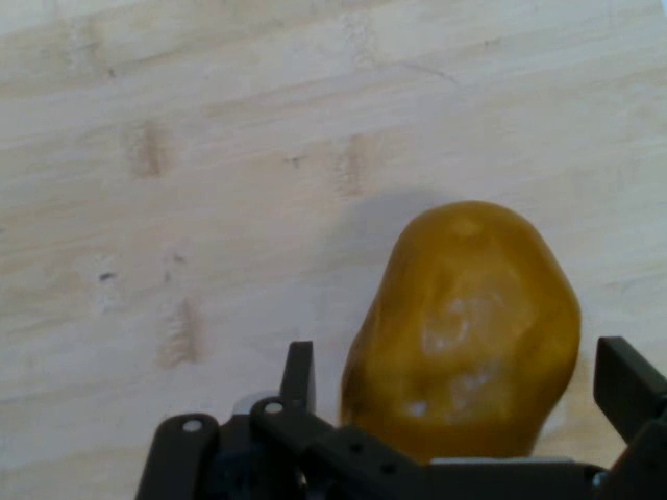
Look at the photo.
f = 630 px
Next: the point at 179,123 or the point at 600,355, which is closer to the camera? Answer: the point at 600,355
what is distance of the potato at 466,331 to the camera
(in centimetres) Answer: approx. 16.9 cm
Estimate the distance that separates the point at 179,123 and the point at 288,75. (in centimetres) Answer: approx. 4.6 cm
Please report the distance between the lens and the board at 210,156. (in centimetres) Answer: approx. 24.0 cm
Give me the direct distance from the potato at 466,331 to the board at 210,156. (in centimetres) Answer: approx. 12.3 cm
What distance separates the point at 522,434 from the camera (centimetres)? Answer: approx. 17.0 cm
